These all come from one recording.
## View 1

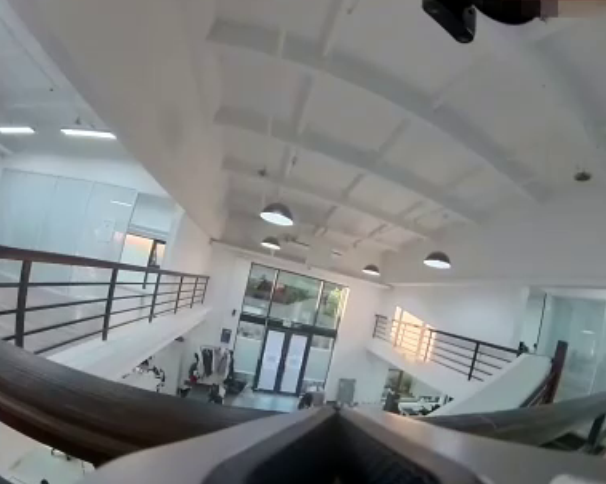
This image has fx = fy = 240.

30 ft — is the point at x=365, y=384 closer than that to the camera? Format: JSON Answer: {"result": true}
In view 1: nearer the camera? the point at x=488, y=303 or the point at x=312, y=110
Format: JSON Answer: {"result": "point at x=312, y=110"}
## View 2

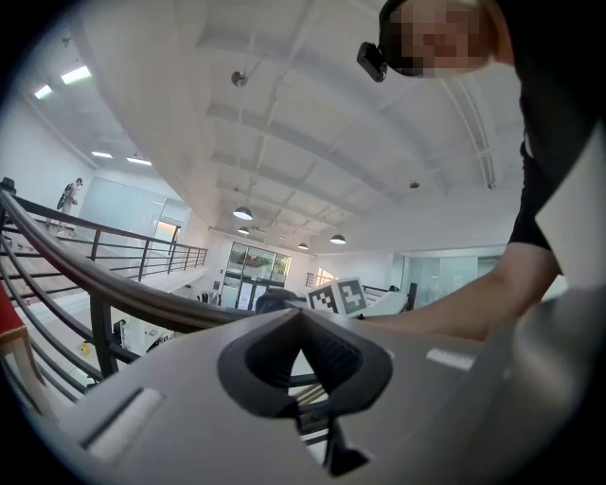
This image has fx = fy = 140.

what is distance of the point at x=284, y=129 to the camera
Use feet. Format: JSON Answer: {"result_ft": 7.0}
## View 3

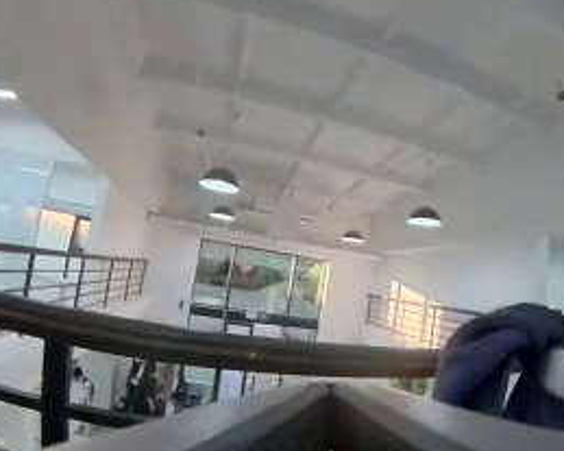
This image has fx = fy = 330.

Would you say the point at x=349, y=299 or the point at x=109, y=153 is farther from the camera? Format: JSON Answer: {"result": "point at x=349, y=299"}
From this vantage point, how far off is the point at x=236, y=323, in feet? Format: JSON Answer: {"result_ft": 20.9}
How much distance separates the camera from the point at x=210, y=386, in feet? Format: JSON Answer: {"result_ft": 22.3}
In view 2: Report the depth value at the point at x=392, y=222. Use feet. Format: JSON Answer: {"result_ft": 11.5}
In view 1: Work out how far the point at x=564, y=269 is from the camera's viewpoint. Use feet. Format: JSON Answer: {"result_ft": 7.1}
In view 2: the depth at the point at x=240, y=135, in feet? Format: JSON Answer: {"result_ft": 7.7}
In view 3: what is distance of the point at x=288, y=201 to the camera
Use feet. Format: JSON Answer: {"result_ft": 21.7}
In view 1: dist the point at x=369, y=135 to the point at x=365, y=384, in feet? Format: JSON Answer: {"result_ft": 22.6}
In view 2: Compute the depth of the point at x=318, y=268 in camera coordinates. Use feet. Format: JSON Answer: {"result_ft": 22.1}
